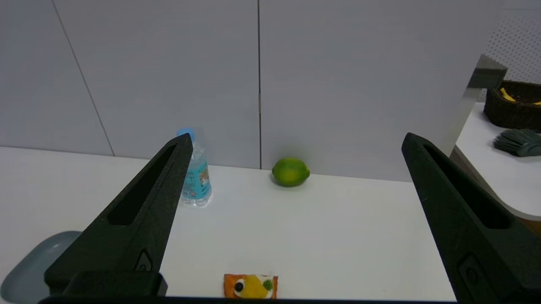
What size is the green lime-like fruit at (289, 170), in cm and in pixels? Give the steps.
Actual size ≈ 7.2 cm
Edge pixels: (278, 161), (302, 182)
Size in pixels = √((302 − 278)² + (182 − 161)²) = 32 px
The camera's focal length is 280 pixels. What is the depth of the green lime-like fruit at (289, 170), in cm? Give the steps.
Distance from the camera = focal length × actual size ÷ size in pixels = 280 × 7.2 ÷ 32 = 63.0 cm
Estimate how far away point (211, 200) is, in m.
0.61
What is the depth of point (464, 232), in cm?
7.5
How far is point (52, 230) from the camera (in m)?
0.53
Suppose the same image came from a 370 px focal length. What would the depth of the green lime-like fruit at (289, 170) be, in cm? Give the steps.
Distance from the camera = focal length × actual size ÷ size in pixels = 370 × 7.2 ÷ 32 = 83.2 cm
